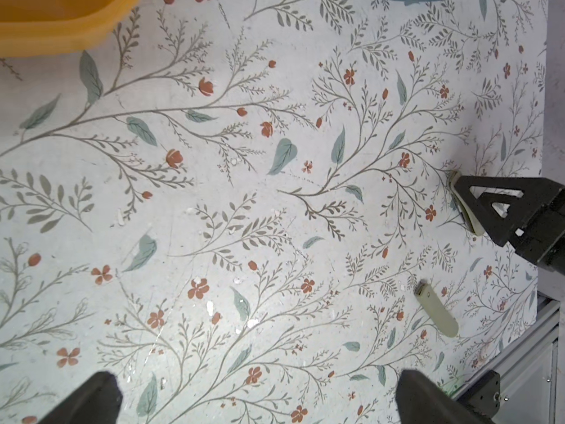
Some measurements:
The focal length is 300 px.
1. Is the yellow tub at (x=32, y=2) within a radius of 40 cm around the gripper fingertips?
Yes
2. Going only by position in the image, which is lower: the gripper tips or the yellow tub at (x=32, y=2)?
The gripper tips
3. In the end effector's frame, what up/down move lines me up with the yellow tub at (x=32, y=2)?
Up: 11.2 cm
